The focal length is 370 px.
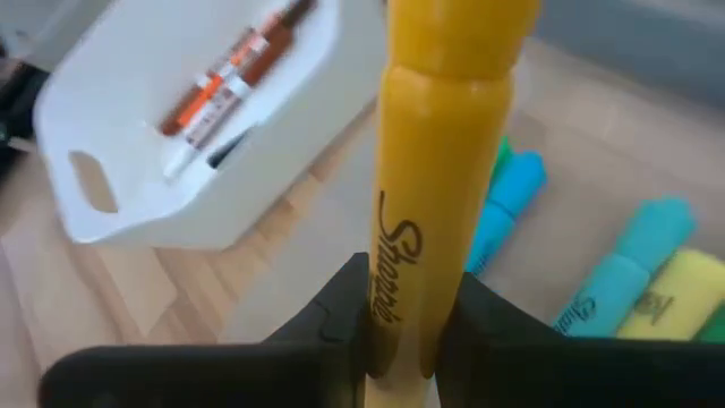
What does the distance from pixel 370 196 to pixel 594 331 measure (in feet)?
0.399

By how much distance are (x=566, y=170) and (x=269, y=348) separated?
0.561 ft

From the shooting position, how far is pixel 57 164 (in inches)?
7.94

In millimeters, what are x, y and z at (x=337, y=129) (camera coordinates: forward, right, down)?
(216, -13, -45)

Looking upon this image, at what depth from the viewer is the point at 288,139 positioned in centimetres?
19.4

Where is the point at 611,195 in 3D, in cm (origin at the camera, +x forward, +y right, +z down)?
(15.9, 10.9, -0.5)

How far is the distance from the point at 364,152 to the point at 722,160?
160 millimetres

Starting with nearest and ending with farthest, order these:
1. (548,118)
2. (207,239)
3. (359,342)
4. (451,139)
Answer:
1. (451,139)
2. (359,342)
3. (548,118)
4. (207,239)

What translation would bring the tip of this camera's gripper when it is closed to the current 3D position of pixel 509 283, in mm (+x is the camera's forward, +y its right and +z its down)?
(56, 57, 16)

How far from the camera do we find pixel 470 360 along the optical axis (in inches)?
2.58

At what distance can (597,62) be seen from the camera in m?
0.173

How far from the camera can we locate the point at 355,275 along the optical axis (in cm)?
8.6

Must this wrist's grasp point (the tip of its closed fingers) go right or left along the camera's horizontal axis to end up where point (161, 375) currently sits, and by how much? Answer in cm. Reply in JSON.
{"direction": "left", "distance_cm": 3.0}

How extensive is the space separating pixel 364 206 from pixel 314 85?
0.231ft

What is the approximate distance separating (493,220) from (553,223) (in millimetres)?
30

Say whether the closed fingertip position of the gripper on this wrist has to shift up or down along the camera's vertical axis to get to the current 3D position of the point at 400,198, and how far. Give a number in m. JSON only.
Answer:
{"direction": "up", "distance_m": 0.020}

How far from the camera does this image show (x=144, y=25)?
0.766 feet

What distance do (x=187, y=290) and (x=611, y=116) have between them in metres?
0.261

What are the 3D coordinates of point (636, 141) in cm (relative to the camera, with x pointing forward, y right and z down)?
(16.0, 12.2, -2.9)

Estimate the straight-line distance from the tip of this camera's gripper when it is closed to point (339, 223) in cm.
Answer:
10.5

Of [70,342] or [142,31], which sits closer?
[142,31]

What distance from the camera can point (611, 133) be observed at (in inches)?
6.49

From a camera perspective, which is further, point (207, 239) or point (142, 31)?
point (142, 31)

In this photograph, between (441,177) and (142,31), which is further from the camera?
(142,31)

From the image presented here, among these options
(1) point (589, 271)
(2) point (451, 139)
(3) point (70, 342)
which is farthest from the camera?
(3) point (70, 342)

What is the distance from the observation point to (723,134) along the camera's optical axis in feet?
0.485

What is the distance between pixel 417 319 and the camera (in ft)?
0.223
